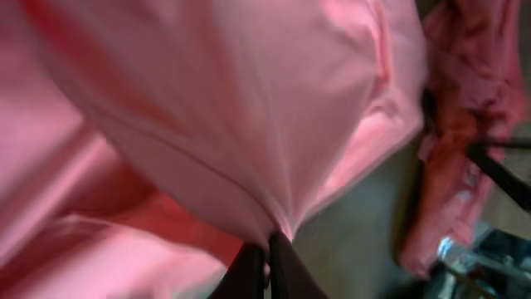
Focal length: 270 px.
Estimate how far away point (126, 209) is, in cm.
17.1
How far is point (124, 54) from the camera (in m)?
0.149
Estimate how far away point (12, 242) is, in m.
0.143
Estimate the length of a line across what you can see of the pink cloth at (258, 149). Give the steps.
True size: about 36.8 cm
Endpoints: (8, 149), (397, 149)
Size in the image = 397 - 8 = 389 px
